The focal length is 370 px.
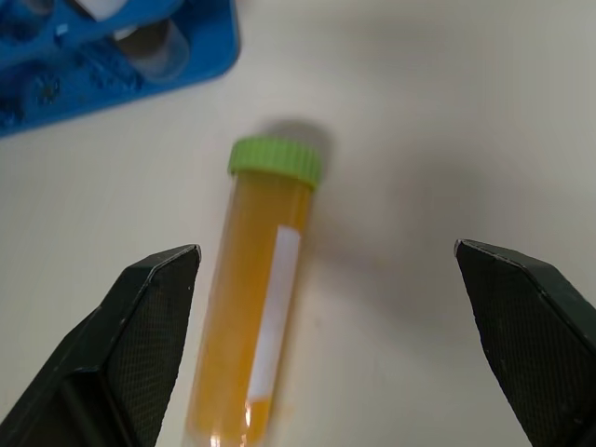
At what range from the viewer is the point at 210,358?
132 mm

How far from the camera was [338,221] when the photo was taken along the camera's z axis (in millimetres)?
149

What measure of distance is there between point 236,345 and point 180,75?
5.00 inches

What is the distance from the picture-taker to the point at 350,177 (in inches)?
5.95

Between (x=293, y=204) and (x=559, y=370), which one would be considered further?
(x=293, y=204)

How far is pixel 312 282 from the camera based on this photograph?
0.15 metres

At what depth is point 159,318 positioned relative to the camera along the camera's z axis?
73 millimetres

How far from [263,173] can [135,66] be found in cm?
8.6

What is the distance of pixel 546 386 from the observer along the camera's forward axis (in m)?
0.07

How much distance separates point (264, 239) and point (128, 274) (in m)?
0.06

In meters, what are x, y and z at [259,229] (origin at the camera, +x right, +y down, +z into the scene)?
(-0.012, 0.002, 0.133)

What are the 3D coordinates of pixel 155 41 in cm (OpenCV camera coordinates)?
(-5.8, -7.7, 15.5)

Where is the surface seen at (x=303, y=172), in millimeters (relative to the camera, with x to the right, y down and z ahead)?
(4, -18, 131)

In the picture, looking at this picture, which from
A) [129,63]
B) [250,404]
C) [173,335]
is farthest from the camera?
[129,63]

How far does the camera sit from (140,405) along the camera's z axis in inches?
2.55

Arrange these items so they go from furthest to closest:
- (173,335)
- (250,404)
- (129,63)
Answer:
1. (129,63)
2. (250,404)
3. (173,335)

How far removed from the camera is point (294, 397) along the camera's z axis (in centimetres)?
14.0

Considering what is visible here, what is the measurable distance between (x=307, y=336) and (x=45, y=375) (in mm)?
100

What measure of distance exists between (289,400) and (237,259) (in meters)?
0.06

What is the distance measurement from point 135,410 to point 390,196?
0.371 feet

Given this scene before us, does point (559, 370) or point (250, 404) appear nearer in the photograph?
point (559, 370)

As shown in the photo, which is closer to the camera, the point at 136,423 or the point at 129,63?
the point at 136,423

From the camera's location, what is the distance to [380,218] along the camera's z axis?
0.14 m
